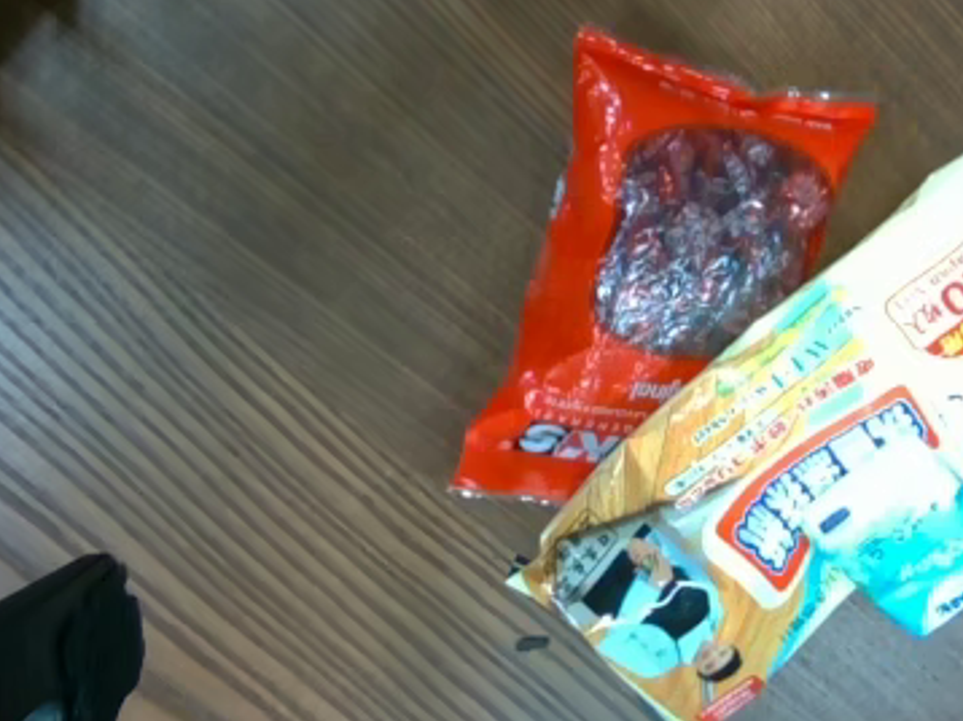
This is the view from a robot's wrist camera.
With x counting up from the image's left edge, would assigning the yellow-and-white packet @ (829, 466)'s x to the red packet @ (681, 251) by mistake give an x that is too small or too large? too large
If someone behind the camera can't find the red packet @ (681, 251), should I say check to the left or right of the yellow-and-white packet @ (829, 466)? left
